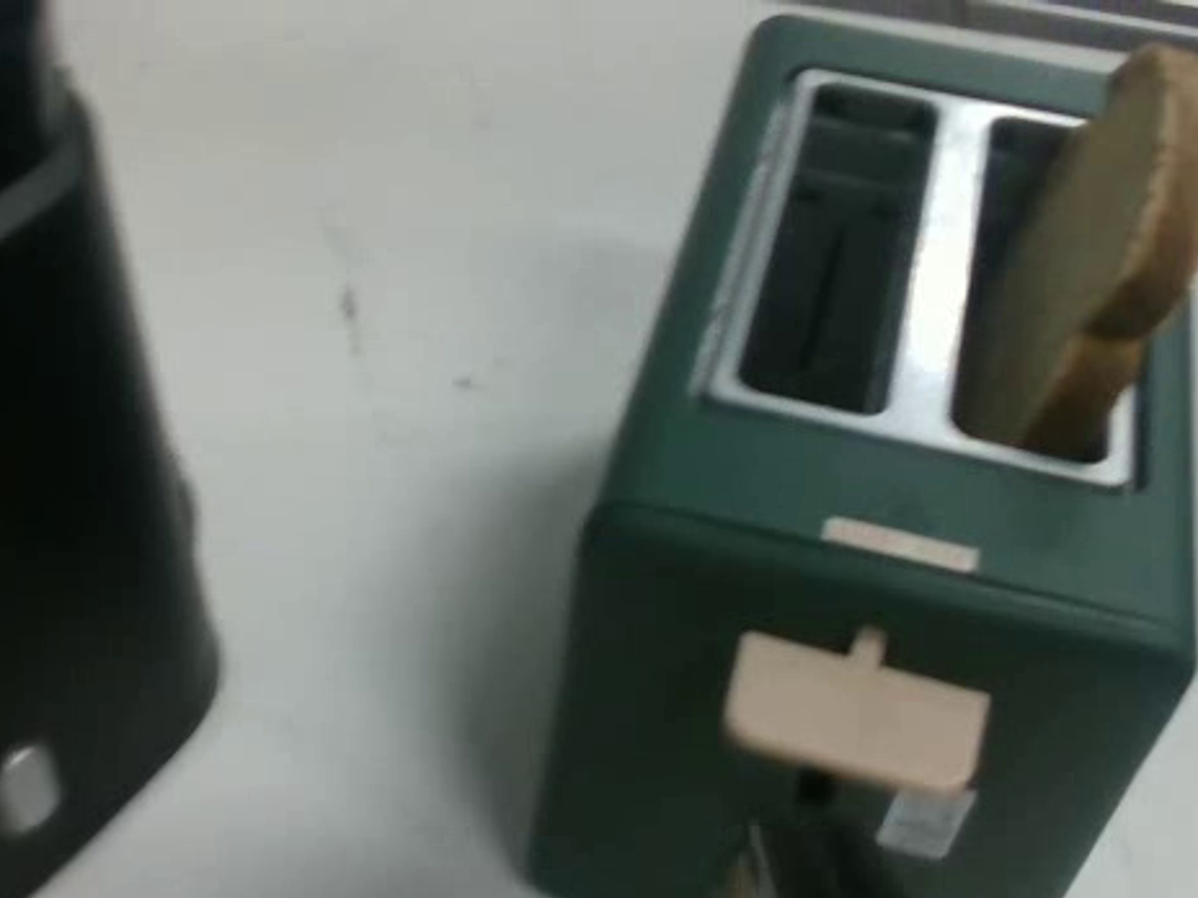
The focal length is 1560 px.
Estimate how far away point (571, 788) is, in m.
0.376
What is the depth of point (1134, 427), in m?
0.340
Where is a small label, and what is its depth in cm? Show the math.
Position in the image: (923, 824)
Endpoints: (891, 803), (960, 832)
Span in the image = sqrt((960 - 891)**2 + (832 - 803)**2) = 75 px
Physical span ~ 1.7 cm
Distance = focal length * physical span / span in the image = 1560 * 1.7 / 75 = 35.4 cm
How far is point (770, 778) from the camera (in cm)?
35.3
